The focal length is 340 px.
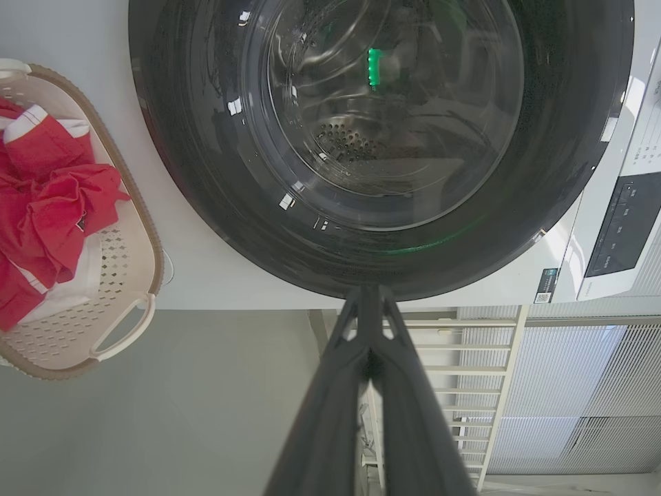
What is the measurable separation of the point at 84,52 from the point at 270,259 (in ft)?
1.084

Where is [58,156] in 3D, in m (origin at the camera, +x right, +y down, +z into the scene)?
(-0.286, -0.097, 0.379)

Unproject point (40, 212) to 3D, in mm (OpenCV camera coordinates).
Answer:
(-280, -34, 346)

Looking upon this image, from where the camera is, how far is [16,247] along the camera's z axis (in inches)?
13.90

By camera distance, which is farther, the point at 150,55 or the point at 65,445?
the point at 65,445

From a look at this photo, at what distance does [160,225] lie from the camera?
497mm

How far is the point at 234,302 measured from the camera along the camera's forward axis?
0.535 metres

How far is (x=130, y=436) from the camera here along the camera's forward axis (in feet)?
2.046

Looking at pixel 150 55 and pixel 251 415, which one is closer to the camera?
pixel 150 55

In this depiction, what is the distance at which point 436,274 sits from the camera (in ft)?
1.422

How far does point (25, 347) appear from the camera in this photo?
1.329 ft

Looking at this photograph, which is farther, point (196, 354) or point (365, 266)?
point (196, 354)

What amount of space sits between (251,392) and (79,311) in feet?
2.489

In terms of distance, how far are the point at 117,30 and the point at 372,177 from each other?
344 millimetres

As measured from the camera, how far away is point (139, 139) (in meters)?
0.449

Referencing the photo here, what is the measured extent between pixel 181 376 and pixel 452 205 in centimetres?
68.7

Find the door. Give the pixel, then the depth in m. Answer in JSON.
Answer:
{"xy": [569, 173], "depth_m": 0.341}

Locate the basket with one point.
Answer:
(128, 331)

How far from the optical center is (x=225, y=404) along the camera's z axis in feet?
3.125
